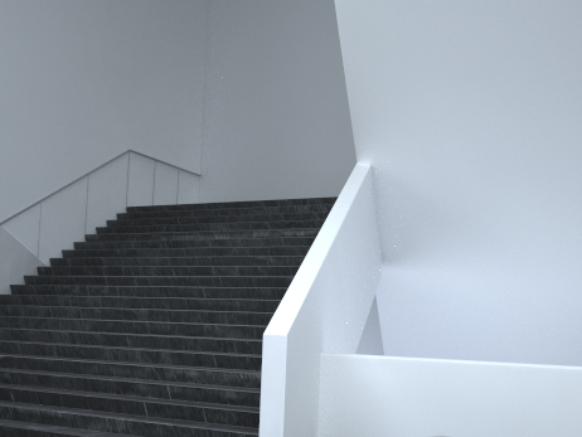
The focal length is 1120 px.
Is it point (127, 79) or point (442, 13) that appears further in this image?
point (127, 79)

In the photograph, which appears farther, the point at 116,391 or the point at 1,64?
the point at 1,64

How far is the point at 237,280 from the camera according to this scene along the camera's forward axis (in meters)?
15.4

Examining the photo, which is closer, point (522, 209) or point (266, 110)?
point (522, 209)

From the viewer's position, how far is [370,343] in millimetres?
21565

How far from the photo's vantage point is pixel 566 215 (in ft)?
46.7

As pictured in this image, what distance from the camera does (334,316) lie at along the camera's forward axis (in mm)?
12747

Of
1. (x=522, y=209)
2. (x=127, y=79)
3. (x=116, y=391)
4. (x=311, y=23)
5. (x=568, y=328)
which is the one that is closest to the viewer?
(x=116, y=391)

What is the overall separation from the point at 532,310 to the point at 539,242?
1609 mm

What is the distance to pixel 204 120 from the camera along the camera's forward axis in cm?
2464

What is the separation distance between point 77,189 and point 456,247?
23.2 feet

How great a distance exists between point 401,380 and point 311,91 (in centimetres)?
1252

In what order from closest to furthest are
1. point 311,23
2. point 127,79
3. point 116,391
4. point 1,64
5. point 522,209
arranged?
point 116,391
point 522,209
point 1,64
point 127,79
point 311,23

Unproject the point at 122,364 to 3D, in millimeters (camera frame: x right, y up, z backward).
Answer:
(-1963, -1703, -13001)

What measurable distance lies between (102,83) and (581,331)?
965 cm

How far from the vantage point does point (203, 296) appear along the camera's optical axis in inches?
602

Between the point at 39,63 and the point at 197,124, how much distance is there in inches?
253

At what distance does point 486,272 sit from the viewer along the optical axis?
1613cm

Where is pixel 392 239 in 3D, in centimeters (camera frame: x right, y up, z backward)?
(152, -32, -1693)

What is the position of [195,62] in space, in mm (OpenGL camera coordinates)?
(-2080, 3416, -24282)

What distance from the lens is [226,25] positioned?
24.6 m

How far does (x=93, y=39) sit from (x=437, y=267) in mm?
7715

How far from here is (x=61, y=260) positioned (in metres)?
18.5
